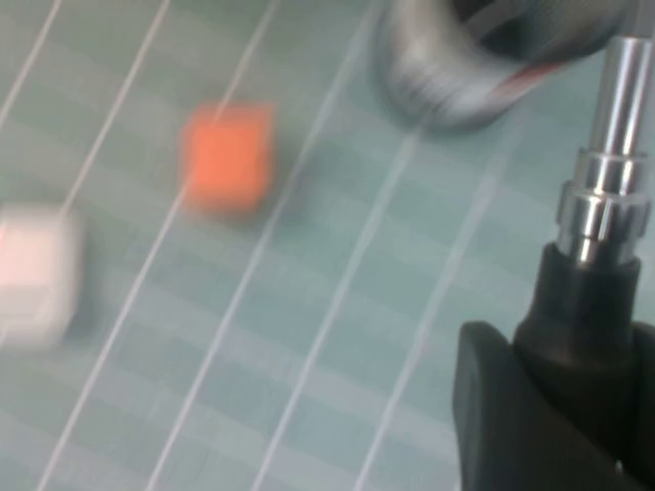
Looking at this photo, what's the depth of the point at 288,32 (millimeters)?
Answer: Looks like 451mm.
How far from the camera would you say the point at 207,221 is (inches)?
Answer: About 16.1in.
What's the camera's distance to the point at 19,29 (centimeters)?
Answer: 41.8cm from the camera.
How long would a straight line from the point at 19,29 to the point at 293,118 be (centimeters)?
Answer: Approximately 19.2cm.
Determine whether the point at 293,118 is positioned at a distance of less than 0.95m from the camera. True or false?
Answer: True
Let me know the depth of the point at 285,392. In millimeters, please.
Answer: 369mm, roughly.
